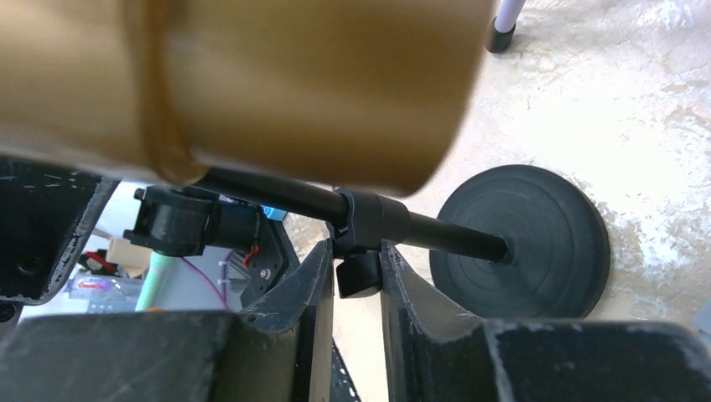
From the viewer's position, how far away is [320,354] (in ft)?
0.325

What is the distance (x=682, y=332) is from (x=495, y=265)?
0.208 meters

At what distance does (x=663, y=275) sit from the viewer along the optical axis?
0.180 m

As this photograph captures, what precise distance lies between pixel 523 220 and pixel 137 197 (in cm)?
38.3

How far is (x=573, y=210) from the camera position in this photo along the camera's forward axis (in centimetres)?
20.6

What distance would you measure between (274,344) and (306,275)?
5.2 centimetres

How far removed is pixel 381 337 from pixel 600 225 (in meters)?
0.191

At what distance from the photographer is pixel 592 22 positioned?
231 millimetres

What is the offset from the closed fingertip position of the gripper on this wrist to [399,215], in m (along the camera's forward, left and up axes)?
(0.009, -0.018, 0.022)

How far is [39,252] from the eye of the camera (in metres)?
0.111

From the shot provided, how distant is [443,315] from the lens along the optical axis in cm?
7.6

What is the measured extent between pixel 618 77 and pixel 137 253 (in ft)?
4.002

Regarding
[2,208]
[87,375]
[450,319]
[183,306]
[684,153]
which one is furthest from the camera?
[183,306]

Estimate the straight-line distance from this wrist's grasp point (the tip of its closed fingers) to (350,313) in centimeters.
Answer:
21.2

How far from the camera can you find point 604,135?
213mm

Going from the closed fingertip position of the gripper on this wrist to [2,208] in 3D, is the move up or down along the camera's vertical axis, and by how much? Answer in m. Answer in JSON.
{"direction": "up", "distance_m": 0.025}

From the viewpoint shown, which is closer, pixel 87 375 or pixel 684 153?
pixel 87 375

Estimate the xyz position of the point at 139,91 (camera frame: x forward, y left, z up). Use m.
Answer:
(0.038, 0.023, 0.012)

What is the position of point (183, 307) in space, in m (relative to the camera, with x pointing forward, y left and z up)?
(0.688, 0.341, -0.194)

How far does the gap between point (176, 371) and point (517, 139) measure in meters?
0.262

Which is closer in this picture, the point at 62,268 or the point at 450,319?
the point at 450,319

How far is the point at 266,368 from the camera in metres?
0.049

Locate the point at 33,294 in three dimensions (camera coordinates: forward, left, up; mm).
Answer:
(114, 104, -28)

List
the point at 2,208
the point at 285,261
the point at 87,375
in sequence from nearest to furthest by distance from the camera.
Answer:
1. the point at 87,375
2. the point at 2,208
3. the point at 285,261

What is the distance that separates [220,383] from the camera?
39mm

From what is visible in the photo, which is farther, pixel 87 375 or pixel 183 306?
pixel 183 306

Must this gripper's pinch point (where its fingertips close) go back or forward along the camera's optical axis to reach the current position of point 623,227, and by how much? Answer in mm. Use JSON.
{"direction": "forward", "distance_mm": 49}
